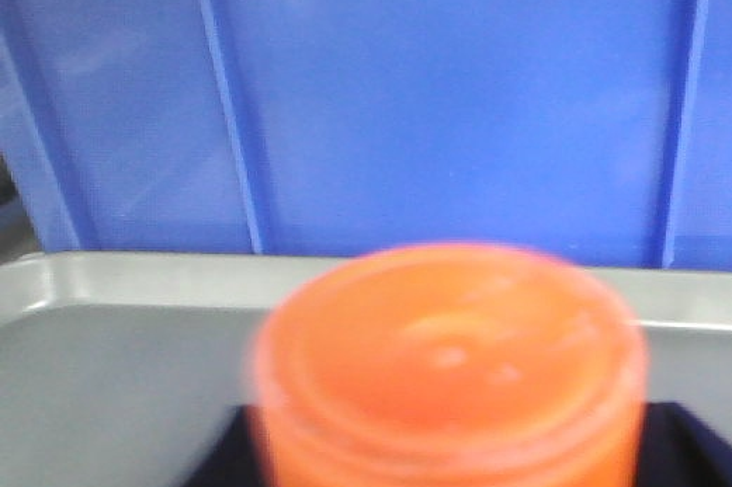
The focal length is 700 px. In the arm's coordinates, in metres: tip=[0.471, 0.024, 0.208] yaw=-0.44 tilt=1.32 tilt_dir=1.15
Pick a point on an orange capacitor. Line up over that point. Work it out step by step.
Orange capacitor: pixel (450, 411)
Going straight down, the gripper lands at: (450, 433)
Error right in the image ≈ 0.002 m
Error up in the image ≈ -0.029 m (measured parallel to the ground, though from here the point appears above the landing spot)
Image right, in the arm's axes = (cos(yaw), sin(yaw)) = (cos(-0.44), sin(-0.44)) = (0.905, -0.426)
Image up, in the arm's axes = (-sin(yaw), cos(yaw)) = (0.426, 0.905)
Move = error right · image right + error up · image up = 0.002 · (0.905, -0.426) + (-0.029) · (0.426, 0.905) = (-0.011, -0.027) m
Goal = tip + move = (0.471, 0.024) + (-0.011, -0.027) = (0.460, -0.003) m
Length of the move = √((-0.011)² + (-0.027)²) = 0.029 m
Lined up already (within 0.02 m)? 0.029 ≥ 0.02, so no
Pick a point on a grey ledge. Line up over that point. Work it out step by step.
Grey ledge: pixel (128, 354)
Going straight down, the gripper lands at: (450, 433)
Error right in the image ≈ -0.103 m
Error up in the image ≈ 0.082 m
Image right, in the arm's axes = (cos(yaw), sin(yaw)) = (cos(-0.44), sin(-0.44)) = (0.905, -0.426)
Image up, in the arm's axes = (-sin(yaw), cos(yaw)) = (0.426, 0.905)
Move = error right · image right + error up · image up = -0.103 · (0.905, -0.426) + 0.082 · (0.426, 0.905) = (-0.058, 0.118) m
Goal = tip + move = (0.471, 0.024) + (-0.058, 0.118) = (0.413, 0.142) m
Length of the move = √((-0.058)² + 0.118²) = 0.131 m
Lined up already (within 0.02 m)? 0.131 ≥ 0.02, so no
